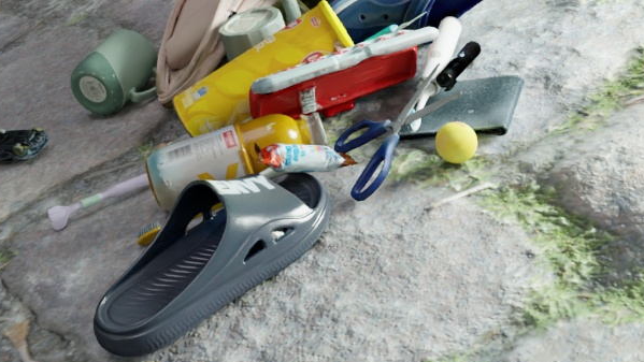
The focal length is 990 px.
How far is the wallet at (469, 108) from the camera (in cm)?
103.9
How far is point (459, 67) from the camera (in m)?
1.085
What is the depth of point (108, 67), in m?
1.299
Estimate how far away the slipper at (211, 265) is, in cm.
89.6
